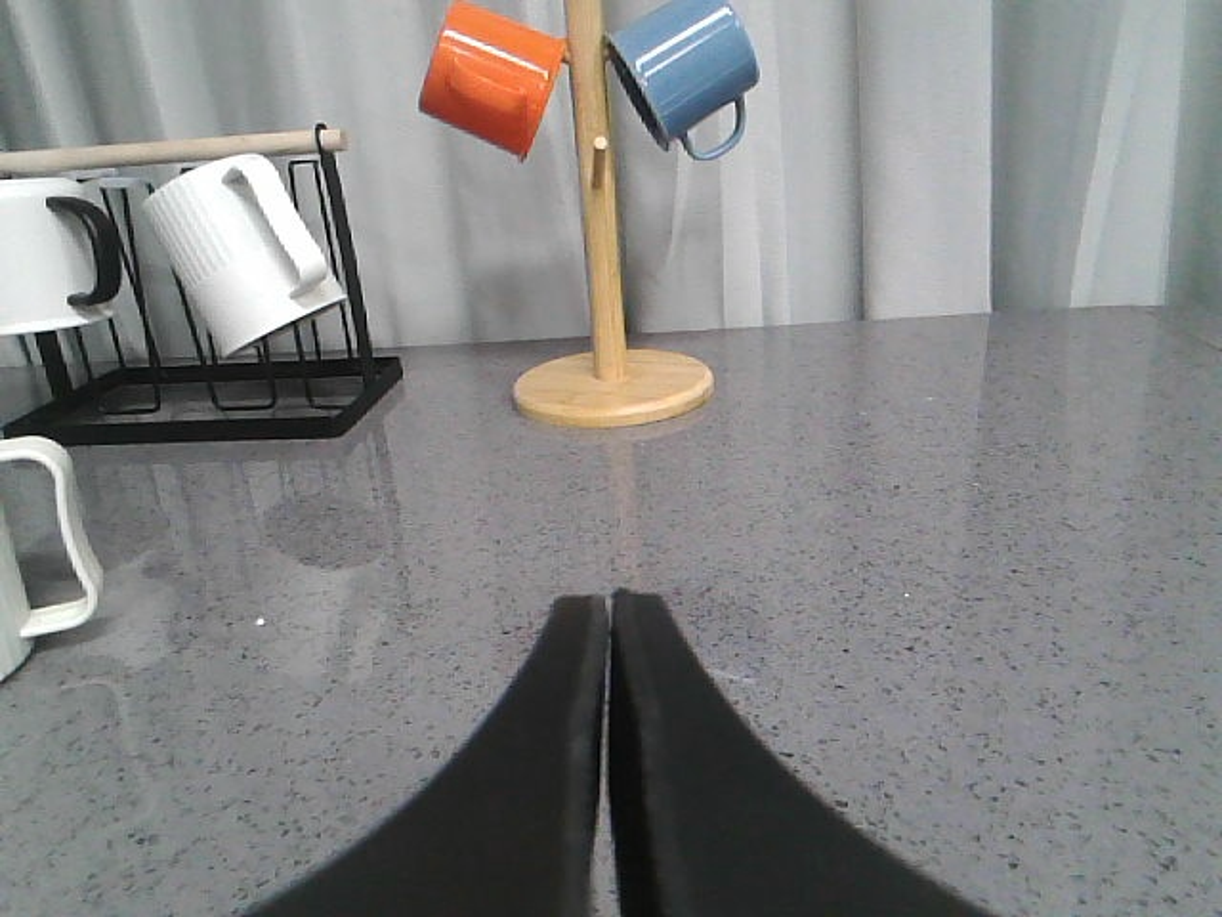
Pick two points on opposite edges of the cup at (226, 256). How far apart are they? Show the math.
Physical size ≈ 7.7 cm
Edge pixels: (181, 282), (298, 217)
Size in the image = sqrt((298 - 181)^2 + (282 - 217)^2) = 134 px
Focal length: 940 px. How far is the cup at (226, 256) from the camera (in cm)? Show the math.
Depth = focal length * physical size / size in the image = 940 * 7.7 / 134 = 54.0 cm
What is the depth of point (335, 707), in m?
0.324
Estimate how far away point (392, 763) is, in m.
0.295
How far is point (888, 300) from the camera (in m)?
0.760
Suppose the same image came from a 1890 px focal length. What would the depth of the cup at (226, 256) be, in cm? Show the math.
Depth = focal length * physical size / size in the image = 1890 * 7.7 / 134 = 108.6 cm
